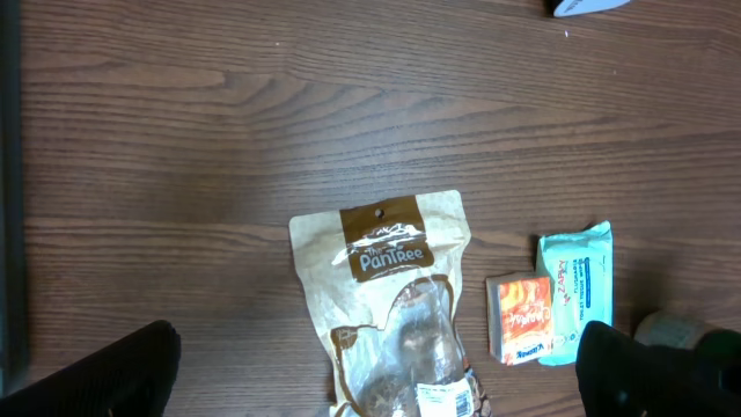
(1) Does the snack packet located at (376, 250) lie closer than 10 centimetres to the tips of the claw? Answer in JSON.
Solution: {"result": false}
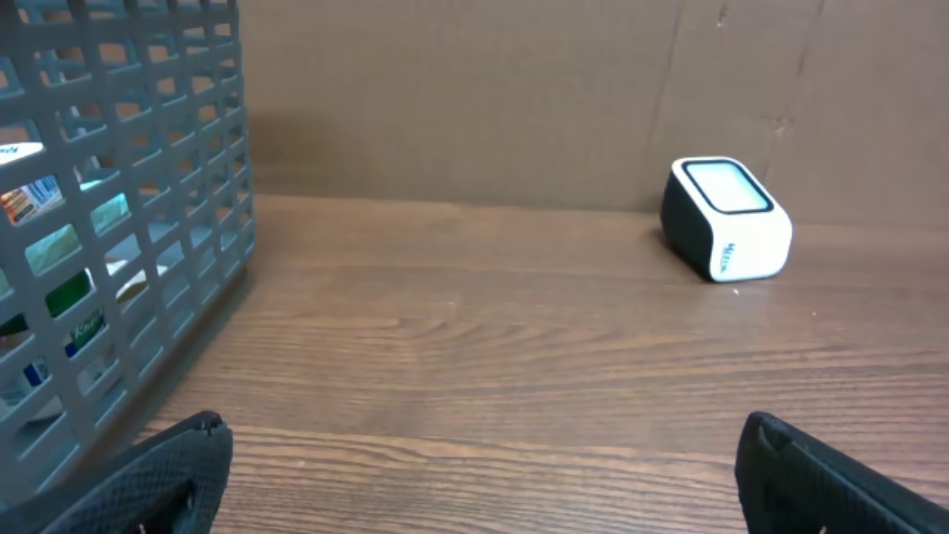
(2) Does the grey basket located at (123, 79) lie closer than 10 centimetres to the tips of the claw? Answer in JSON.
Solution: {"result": false}
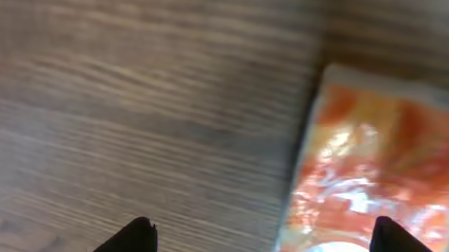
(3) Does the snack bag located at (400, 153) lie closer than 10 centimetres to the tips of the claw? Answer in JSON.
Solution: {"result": true}
